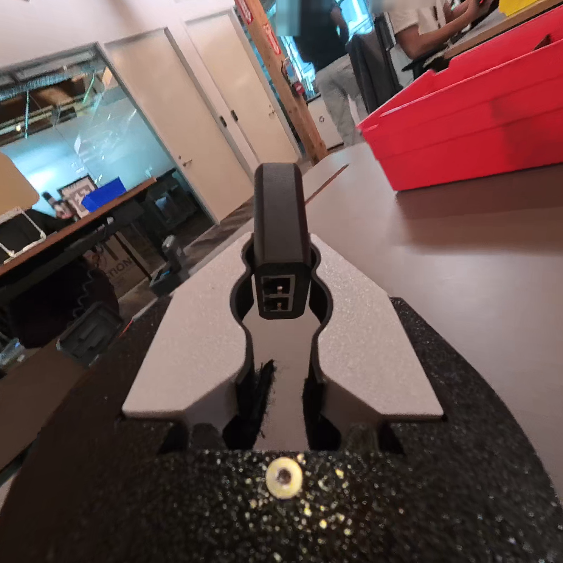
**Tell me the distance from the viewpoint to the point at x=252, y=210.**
~399.6 centimetres

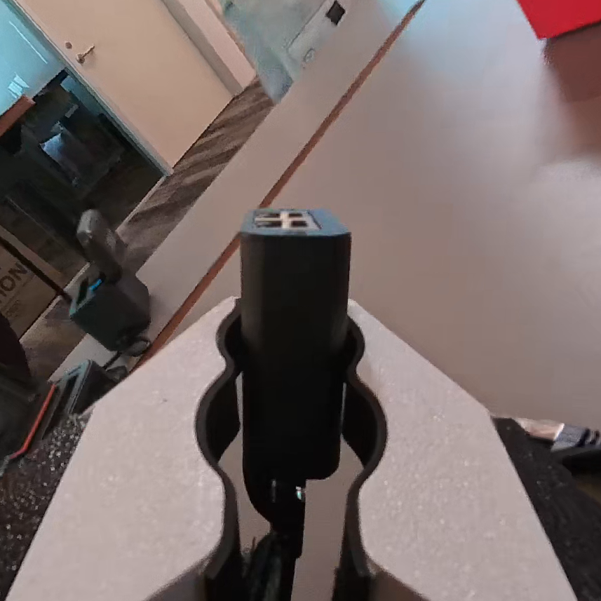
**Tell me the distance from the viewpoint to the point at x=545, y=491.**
~7.9 centimetres

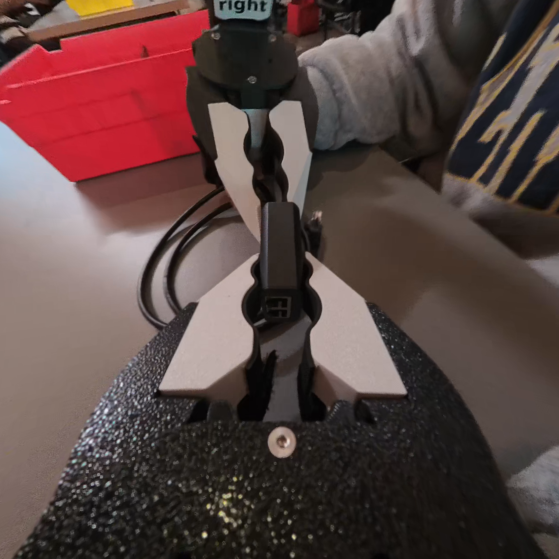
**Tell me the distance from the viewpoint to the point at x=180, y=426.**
~5.6 centimetres

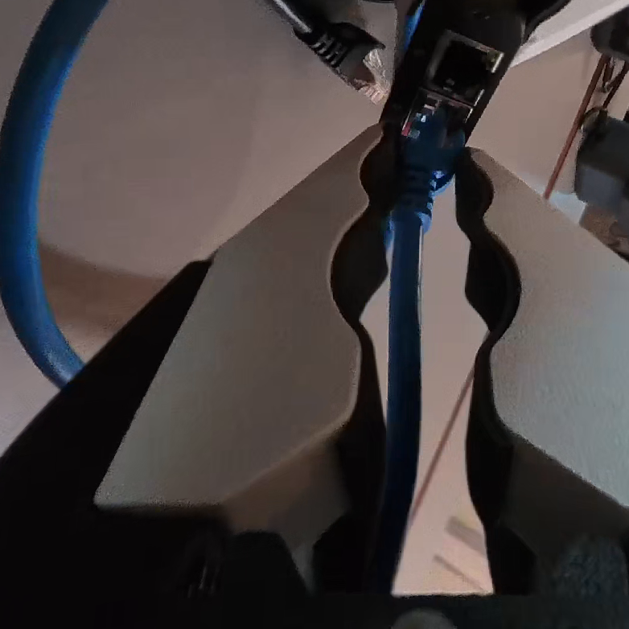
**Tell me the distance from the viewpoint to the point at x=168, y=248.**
~16.6 centimetres

